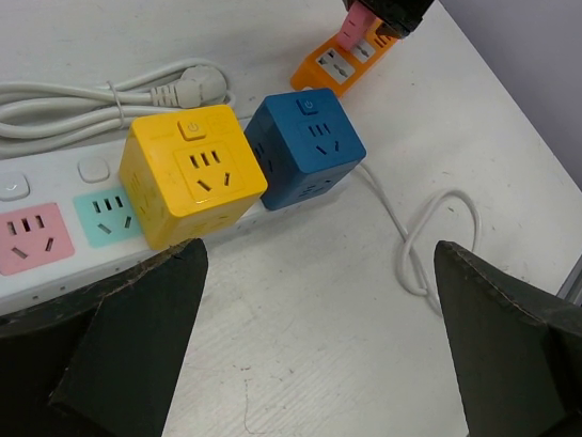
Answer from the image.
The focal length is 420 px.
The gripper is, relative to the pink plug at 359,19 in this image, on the left.
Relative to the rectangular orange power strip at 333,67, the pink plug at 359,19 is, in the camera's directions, 24 millimetres to the right, 40 millimetres up and 15 millimetres back.
